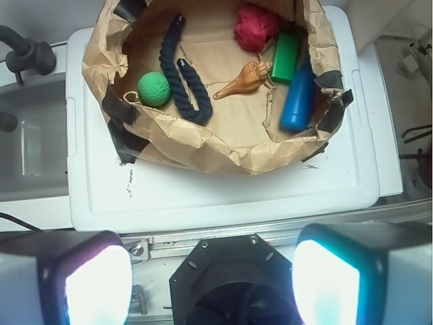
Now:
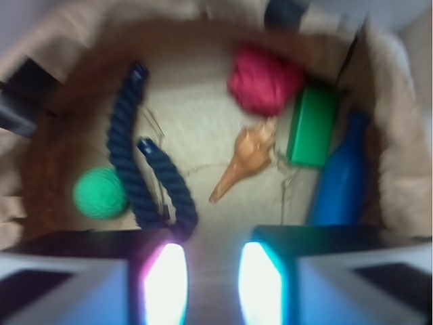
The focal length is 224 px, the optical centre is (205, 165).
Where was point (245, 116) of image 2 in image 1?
[244, 52]
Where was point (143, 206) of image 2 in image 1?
[180, 94]
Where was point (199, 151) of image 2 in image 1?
[214, 72]
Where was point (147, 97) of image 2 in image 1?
[183, 39]
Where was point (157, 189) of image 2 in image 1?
[187, 90]
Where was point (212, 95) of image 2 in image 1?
[224, 39]
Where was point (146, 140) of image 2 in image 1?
[182, 60]
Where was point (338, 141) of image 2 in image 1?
[300, 65]
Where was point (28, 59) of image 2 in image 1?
out of view
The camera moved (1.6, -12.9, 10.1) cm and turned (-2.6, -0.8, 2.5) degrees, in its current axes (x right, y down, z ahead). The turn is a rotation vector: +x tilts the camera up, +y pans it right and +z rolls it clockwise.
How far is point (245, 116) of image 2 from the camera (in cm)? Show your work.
Match in image 1: (244, 52)
Lens distortion: small
Without the rotation = (244, 52) rotated by (2.6, 0.8, -2.5) degrees = (243, 37)
Parallax in y = 37 − 116 = -79 px
Pixels from centre = 37 − 165 = -128 px
Depth = (focal length × move down − pixels from centre × move ahead) ÷ parallax = (224 × (-12.9) − (-128) × 10.1) ÷ (-79) = (-2889.6 − (-1292.8)) ÷ (-79) = -1596.8 ÷ (-79) = 20.2 cm
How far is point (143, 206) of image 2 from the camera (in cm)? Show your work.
Match in image 1: (180, 94)
Lens distortion: small
Without the rotation = (180, 94) rotated by (2.6, 0.8, -2.5) degrees = (179, 84)
Parallax in y = 84 − 206 = -122 px
Pixels from centre = 84 − 165 = -81 px
Depth = (focal length × move down − pixels from centre × move ahead) ÷ parallax = (224 × (-12.9) − (-81) × 10.1) ÷ (-122) = (-2889.6 − (-818.1)) ÷ (-122) = -2071.5 ÷ (-122) = 17.0 cm
